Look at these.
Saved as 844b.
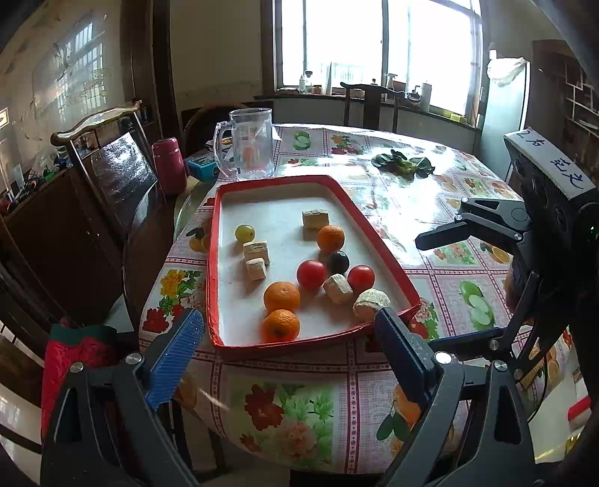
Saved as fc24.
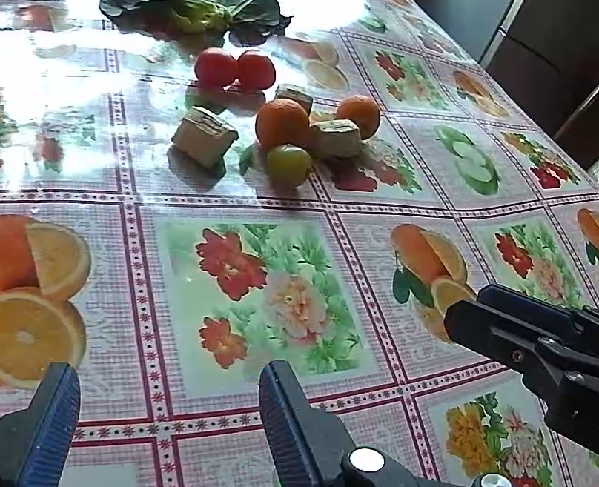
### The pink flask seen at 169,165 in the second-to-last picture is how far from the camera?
approx. 0.460 m

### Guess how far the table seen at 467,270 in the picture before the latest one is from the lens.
approx. 0.265 m

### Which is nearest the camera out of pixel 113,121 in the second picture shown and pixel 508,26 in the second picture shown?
pixel 113,121 in the second picture shown

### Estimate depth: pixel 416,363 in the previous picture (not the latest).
approx. 0.067 m

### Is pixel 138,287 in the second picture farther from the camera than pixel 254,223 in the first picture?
no

